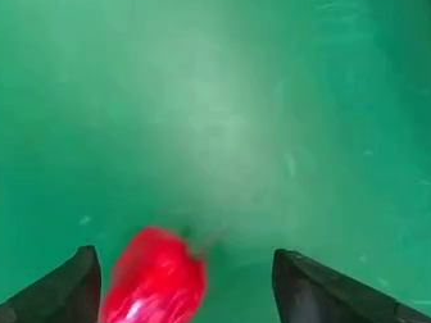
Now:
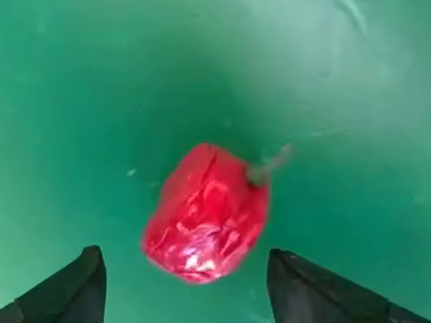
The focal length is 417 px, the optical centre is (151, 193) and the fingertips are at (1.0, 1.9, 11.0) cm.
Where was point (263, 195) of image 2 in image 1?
[202, 266]
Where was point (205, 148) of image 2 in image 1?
[150, 230]
